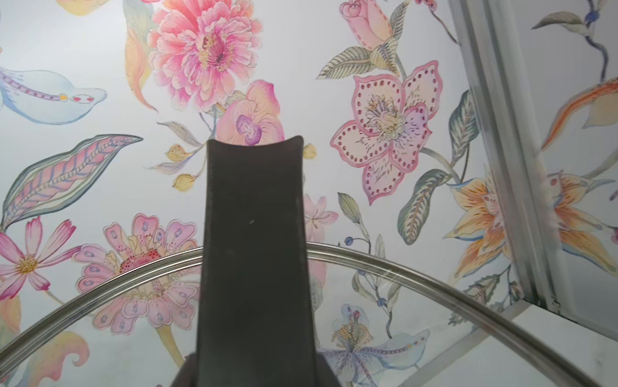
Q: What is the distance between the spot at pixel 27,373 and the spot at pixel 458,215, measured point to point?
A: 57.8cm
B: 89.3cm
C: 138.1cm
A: A
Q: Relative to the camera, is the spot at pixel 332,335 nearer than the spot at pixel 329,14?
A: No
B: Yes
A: A
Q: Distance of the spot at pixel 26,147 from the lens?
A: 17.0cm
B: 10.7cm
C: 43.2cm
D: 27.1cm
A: D
